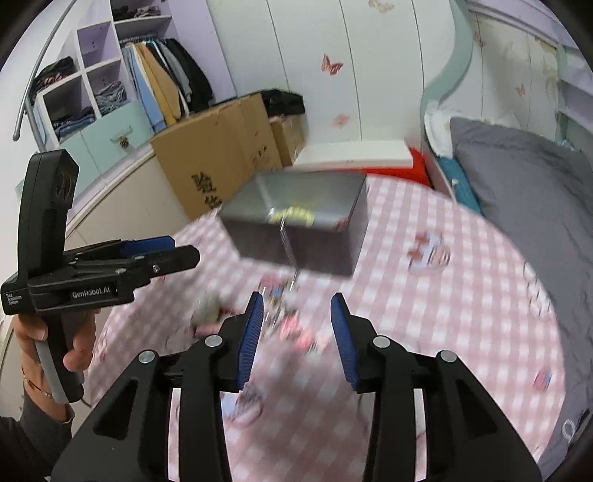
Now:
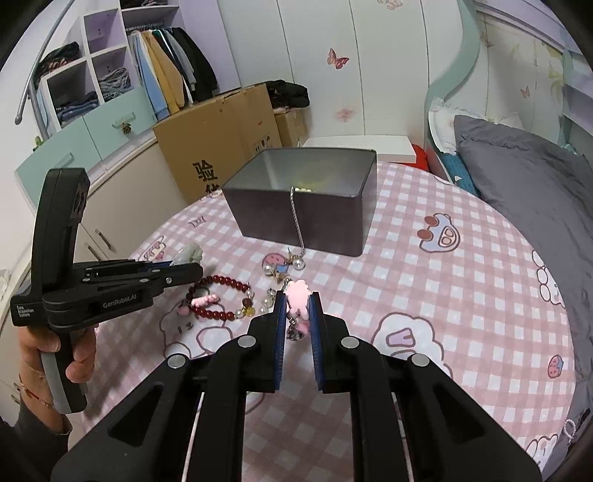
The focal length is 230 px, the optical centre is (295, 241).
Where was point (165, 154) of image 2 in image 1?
[163, 167]
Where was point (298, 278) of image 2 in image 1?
[292, 301]
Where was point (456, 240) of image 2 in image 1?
[445, 258]
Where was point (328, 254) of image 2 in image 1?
[320, 277]
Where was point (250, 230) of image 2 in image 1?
[247, 253]
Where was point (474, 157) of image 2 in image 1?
[471, 160]
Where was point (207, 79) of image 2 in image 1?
[202, 89]
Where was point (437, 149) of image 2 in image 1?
[433, 153]
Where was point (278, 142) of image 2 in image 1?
[274, 152]
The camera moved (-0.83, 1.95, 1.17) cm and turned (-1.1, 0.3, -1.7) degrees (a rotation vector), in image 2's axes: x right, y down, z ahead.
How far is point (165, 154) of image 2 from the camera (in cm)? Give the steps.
Same point in image 1: (163, 167)
Lens distortion: too large to triangulate
Depth by eye ≈ 86.0 cm
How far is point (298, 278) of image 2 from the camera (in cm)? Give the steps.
Same point in image 1: (292, 301)
Lens distortion: small
Without the rotation = (292, 301) rotated by (1.1, -0.3, 1.7) degrees = (289, 296)
Parallax in y = 296 - 278 = 18 px
Pixels from centre = 296 - 241 = 55 px
Depth = (focal length · move down - pixels from centre · move ahead) / parallax = (230 · 1.95 - 55 · 1.17) / 18 = (448.5 - 64.35) / 18 = 384.15 / 18 = 21.3 cm
